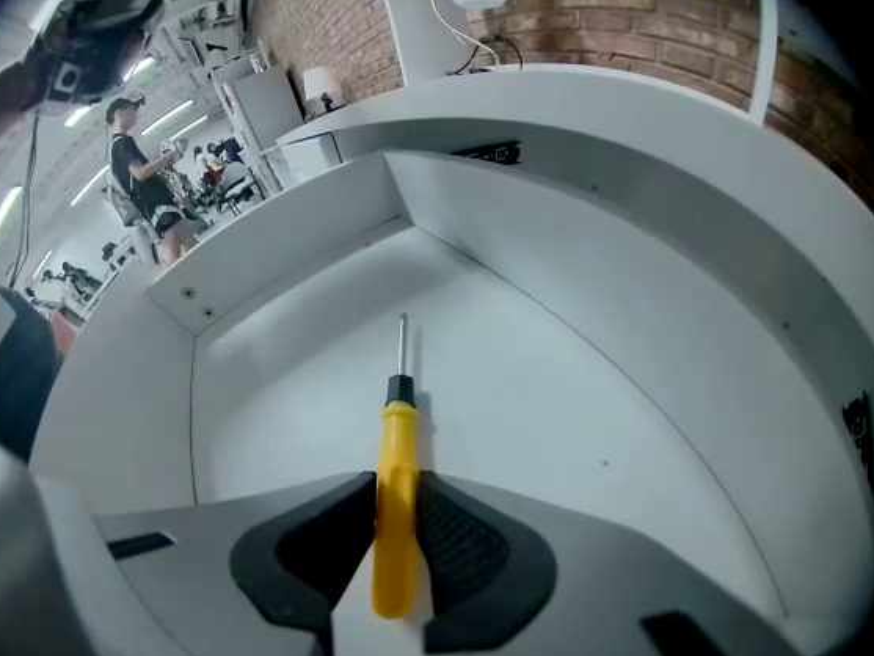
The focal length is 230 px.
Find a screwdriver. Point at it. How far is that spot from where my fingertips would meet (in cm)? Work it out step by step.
Where the fingertips would meet: pixel (391, 472), depth: about 10.7 cm
Screwdriver: pixel (397, 448), depth: about 10.8 cm
Ahead = object depth - fingertip depth = 10.8 - 10.7 = 0.1 cm
Right of the fingertips: about 0.3 cm
Down from the fingertips: about -1.2 cm
Straight-line distance = sqrt(ahead^2 + right^2 + down^2) = sqrt(0.1^2 + 0.3^2 + (-1.2)^2) = 1.2 cm
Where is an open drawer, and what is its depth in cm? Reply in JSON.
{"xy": [575, 418], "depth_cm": 11.1}
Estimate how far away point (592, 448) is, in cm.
10.1
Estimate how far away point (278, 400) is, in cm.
15.6
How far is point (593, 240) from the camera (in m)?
0.092
